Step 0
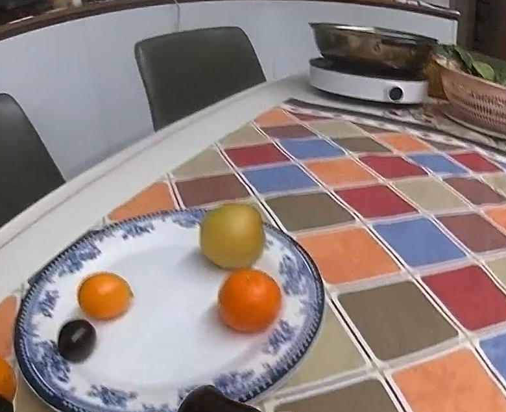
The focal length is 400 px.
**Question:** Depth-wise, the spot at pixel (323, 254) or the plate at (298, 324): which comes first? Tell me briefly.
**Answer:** The plate at (298, 324) sits closer.

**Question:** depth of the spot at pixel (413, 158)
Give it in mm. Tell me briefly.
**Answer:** Roughly 508 millimetres from the viewpoint.

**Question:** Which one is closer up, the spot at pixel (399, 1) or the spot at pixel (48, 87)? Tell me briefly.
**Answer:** That's the spot at pixel (48, 87).

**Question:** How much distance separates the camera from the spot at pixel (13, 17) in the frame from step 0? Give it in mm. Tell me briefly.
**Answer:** Roughly 1071 millimetres.

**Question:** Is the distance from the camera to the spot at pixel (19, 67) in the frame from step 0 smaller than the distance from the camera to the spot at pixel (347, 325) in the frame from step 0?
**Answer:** no

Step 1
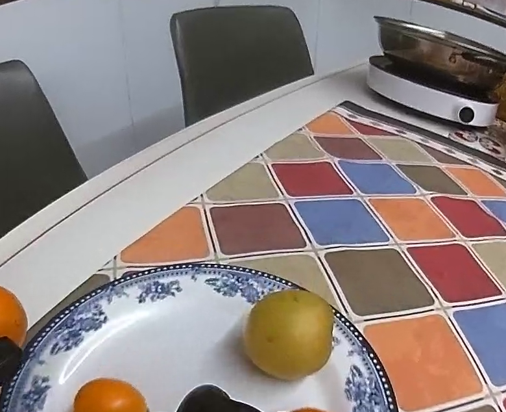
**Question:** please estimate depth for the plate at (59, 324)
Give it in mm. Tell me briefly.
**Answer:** The plate at (59, 324) sits about 219 millimetres away.

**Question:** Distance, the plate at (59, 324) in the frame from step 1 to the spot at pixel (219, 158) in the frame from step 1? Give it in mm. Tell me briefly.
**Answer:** Roughly 261 millimetres.

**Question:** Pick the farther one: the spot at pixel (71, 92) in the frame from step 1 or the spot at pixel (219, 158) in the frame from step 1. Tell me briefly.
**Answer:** My answer is the spot at pixel (71, 92) in the frame from step 1.

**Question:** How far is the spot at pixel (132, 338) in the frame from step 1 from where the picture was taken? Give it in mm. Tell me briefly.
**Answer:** The camera is 225 millimetres from the spot at pixel (132, 338) in the frame from step 1.

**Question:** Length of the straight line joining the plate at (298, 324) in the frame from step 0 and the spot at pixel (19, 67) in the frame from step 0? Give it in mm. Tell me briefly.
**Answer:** Just about 934 millimetres.

